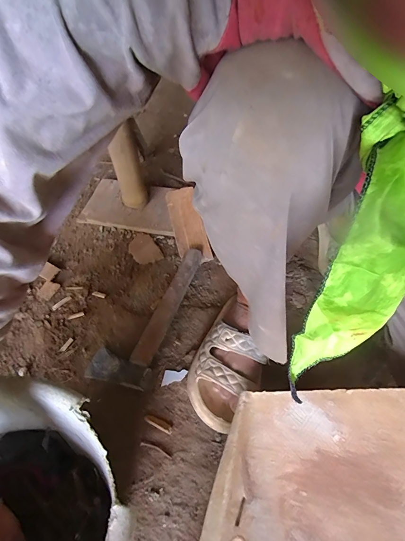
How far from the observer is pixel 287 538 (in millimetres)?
354

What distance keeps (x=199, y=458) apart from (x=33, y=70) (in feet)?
1.533

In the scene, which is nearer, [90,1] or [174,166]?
[90,1]

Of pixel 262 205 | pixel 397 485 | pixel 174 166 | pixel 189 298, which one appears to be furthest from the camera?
pixel 174 166

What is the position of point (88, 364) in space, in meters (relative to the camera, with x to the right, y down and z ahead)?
(-0.192, 0.158, 0.520)

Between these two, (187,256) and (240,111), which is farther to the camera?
(187,256)

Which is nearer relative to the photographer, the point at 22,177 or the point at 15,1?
the point at 15,1

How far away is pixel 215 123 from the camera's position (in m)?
0.194

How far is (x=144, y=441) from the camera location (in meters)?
0.444

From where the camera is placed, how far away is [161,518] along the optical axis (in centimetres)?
39.2

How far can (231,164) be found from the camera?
198mm

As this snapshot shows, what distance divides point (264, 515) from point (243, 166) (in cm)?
39.7

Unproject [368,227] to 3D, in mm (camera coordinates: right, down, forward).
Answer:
(81, -21, 150)

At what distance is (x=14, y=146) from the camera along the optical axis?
185 millimetres

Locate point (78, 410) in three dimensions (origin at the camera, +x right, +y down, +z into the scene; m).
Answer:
(-0.120, 0.135, 0.296)

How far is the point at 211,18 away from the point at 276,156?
3.22 inches

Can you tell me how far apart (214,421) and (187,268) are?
0.299m

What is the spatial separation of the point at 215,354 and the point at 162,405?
115 mm

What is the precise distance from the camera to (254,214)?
0.217 metres

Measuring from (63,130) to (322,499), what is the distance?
0.451 metres

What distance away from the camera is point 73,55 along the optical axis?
0.546ft

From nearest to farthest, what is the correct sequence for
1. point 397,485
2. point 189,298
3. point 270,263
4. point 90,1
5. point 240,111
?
point 90,1 → point 240,111 → point 270,263 → point 397,485 → point 189,298

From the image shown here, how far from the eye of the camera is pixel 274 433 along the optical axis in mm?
395
